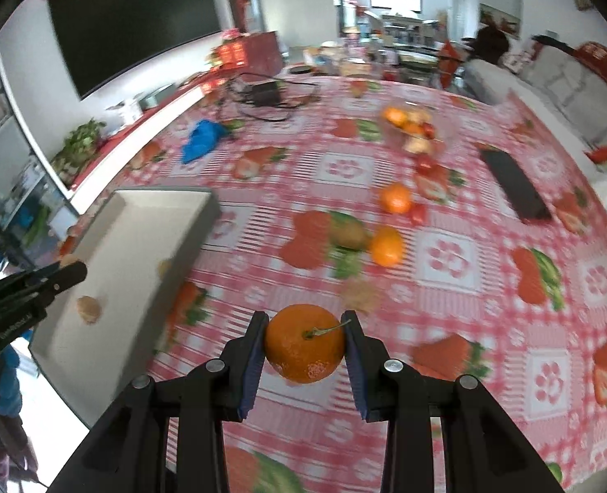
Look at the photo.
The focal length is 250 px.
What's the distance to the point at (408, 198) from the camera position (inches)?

9.5 in

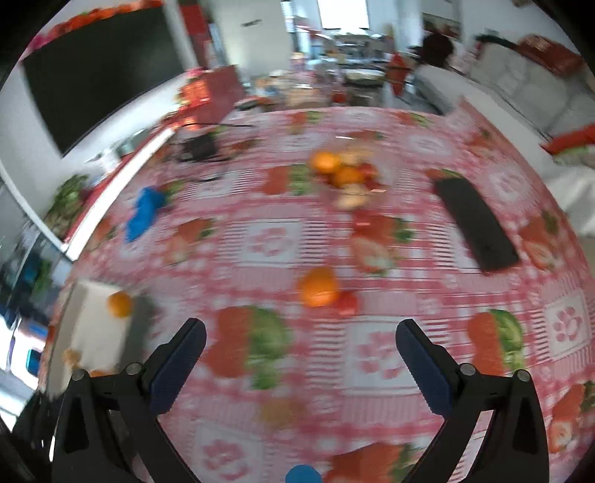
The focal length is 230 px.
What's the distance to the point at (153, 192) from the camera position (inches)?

14.1 in

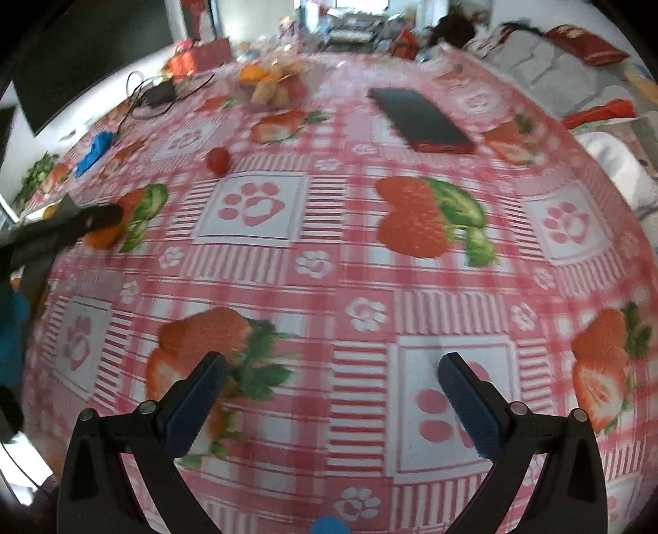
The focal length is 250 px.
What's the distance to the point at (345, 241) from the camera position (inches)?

5.8 in

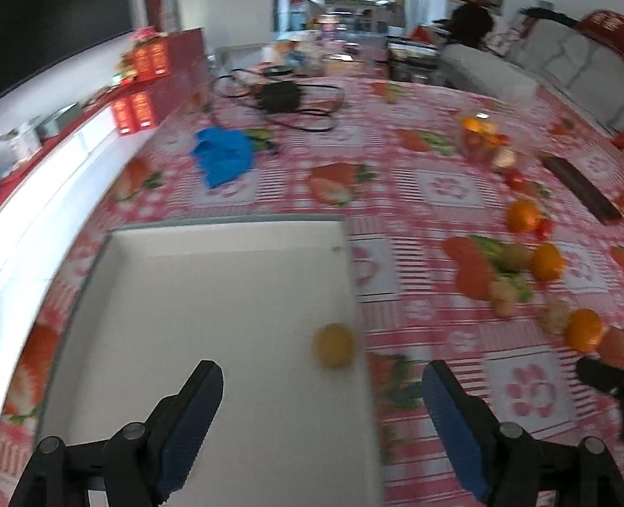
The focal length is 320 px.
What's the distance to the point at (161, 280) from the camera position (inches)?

9.8 in

